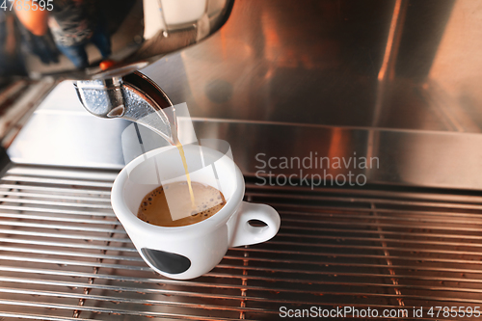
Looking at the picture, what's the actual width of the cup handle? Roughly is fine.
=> 2 cm
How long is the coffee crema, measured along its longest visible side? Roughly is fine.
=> 4 cm
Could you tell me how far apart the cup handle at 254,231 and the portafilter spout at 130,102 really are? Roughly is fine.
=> 9 cm
